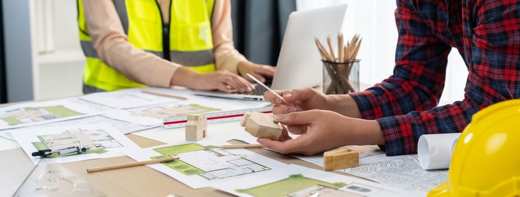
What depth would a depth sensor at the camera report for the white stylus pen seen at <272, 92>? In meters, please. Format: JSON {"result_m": 1.64}
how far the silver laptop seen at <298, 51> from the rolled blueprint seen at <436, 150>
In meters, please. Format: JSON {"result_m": 0.66}
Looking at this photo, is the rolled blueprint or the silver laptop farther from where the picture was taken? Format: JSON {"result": "silver laptop"}
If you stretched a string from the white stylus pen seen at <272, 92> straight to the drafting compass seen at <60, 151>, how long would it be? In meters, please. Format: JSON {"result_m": 0.41}
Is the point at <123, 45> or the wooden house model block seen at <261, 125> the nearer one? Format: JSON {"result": "wooden house model block seen at <261, 125>"}
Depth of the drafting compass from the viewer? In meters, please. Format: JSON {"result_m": 1.48}
